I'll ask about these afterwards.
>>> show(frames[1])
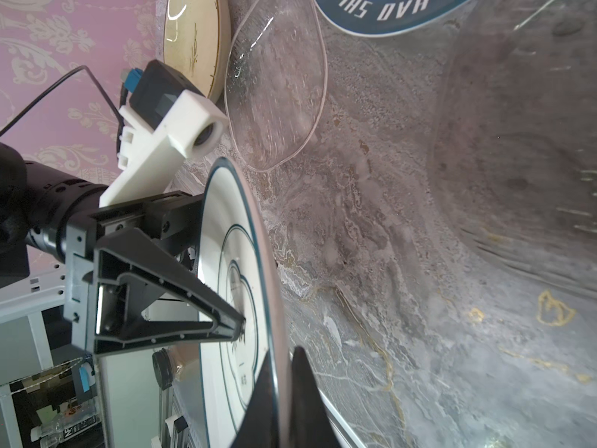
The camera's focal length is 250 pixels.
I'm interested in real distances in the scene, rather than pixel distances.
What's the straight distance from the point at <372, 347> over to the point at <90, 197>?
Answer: about 24.0 cm
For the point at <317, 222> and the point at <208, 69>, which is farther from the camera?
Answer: the point at <208, 69>
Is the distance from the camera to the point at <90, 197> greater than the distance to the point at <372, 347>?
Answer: no
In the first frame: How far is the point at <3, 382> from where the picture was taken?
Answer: about 66.5 cm
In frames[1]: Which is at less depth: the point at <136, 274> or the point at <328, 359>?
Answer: the point at <136, 274>
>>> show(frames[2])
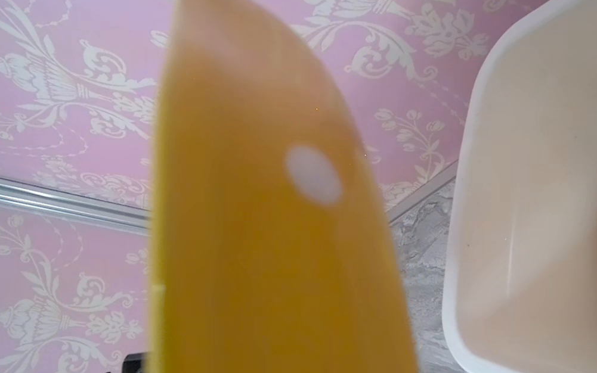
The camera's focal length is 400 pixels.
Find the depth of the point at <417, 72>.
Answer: about 48.3 cm
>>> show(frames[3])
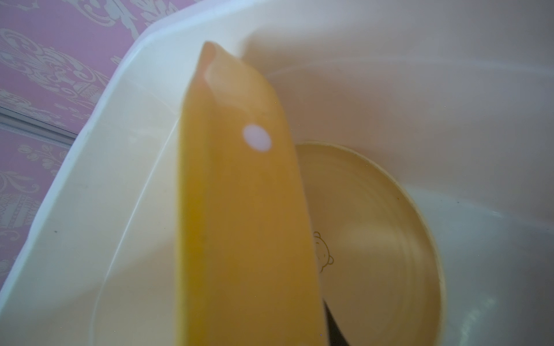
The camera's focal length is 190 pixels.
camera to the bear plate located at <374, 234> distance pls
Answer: about 15.3 cm
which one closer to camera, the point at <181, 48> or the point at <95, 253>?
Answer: the point at <181, 48>
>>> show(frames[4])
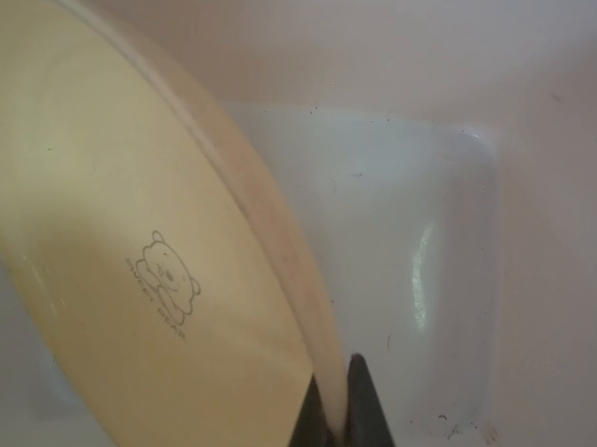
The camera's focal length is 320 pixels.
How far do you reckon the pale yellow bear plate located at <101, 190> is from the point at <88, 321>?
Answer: about 7.3 cm
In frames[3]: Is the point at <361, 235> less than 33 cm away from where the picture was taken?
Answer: yes
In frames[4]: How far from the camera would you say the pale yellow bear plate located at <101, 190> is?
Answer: about 14.6 cm
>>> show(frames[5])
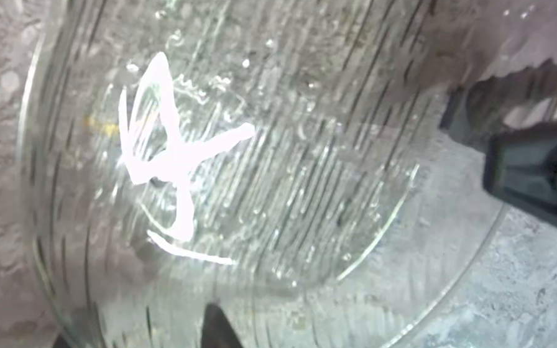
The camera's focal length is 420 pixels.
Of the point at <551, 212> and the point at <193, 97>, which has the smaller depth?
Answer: the point at <193, 97>
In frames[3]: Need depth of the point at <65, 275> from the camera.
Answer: about 13.4 cm
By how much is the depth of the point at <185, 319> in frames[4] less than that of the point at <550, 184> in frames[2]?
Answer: 16.3 cm
